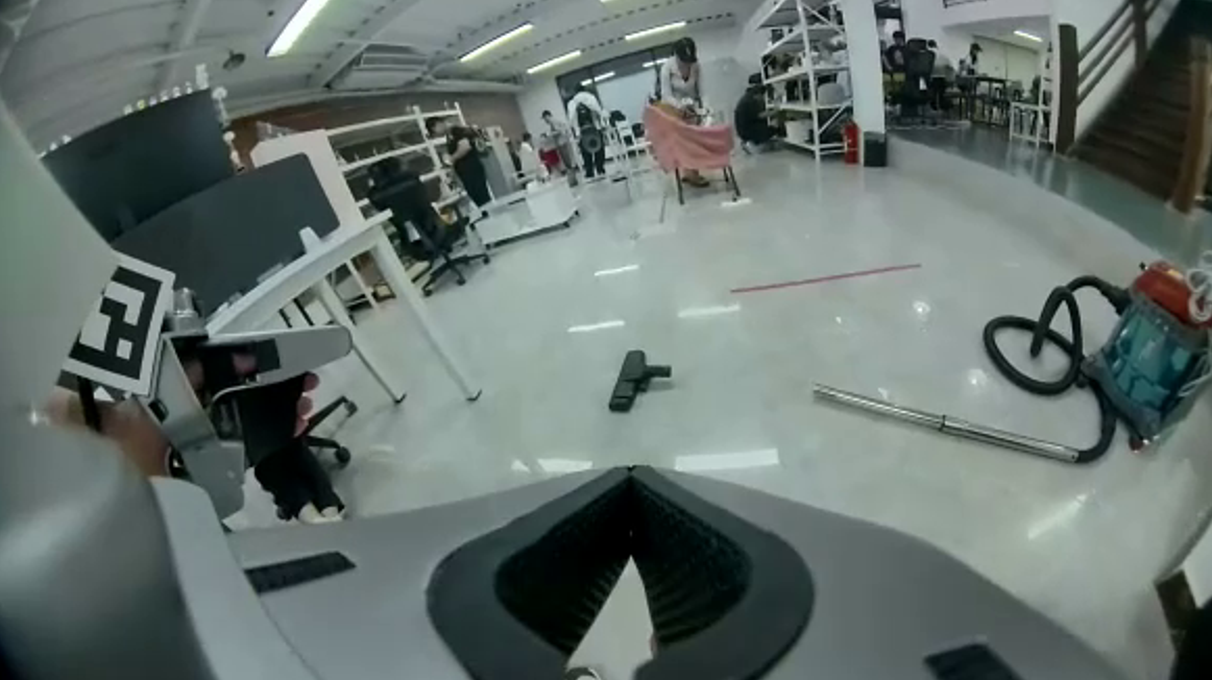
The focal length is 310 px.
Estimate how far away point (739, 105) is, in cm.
408.8
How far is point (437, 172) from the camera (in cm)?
382.6
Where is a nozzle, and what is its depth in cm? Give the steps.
Position in the image: (639, 380)
Endpoints: (624, 412), (649, 364)
Size in pixels = sqrt((649 - 624)^2 + (412 - 364)^2) = 54 px
Real size ≈ 17.4 cm
Distance from the camera = focal length * real size / size in pixels = 310 * 17.4 / 54 = 99.9 cm
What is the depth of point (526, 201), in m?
2.867
